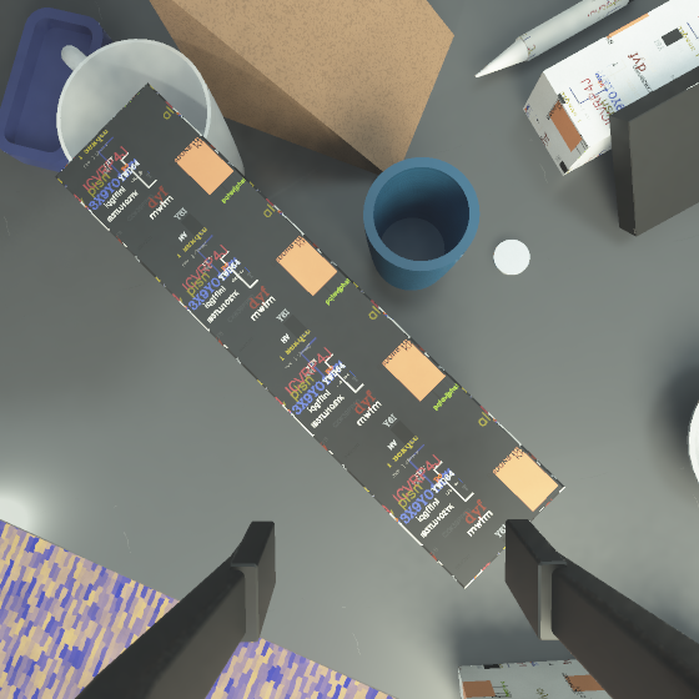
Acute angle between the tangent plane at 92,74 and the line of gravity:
1°
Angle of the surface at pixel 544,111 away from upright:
0°
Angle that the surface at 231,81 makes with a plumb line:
0°
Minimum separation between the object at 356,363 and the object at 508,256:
8.2 centimetres
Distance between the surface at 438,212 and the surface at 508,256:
5.5 centimetres
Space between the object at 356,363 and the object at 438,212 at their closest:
2.5 centimetres
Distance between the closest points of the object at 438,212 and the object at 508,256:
2.6 centimetres
